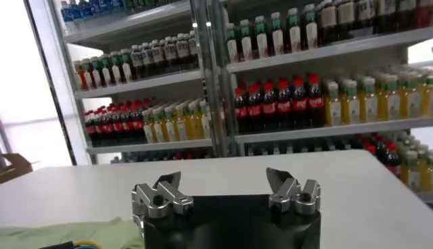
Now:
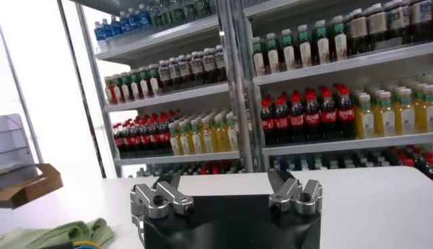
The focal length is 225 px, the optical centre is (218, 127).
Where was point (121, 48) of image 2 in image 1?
[91, 31]
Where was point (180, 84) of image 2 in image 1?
[154, 70]
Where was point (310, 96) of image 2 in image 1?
[282, 84]
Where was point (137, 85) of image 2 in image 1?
[109, 71]
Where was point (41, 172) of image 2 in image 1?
[10, 163]
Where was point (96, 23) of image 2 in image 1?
[63, 2]
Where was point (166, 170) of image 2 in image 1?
[141, 159]
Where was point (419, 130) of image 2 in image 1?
[381, 118]
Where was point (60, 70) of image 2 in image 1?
[27, 53]
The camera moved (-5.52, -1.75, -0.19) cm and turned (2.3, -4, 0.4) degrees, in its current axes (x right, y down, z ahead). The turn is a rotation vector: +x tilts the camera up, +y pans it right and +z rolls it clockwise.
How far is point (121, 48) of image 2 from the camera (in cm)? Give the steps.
Match in image 1: (91, 31)
Lens distortion: small
Without the rotation = (91, 31) rotated by (-2.3, 4, -0.4) degrees = (112, 45)
Disparity in x = 112 - 121 = -9 px, too small to triangulate
Estimated depth ~ 138.3 cm
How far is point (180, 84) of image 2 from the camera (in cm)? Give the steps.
Match in image 1: (154, 70)
Lens distortion: small
Without the rotation = (154, 70) rotated by (-2.3, 4, -0.4) degrees = (171, 81)
Disparity in x = 171 - 180 = -9 px, too small to triangulate
Estimated depth ~ 128.0 cm
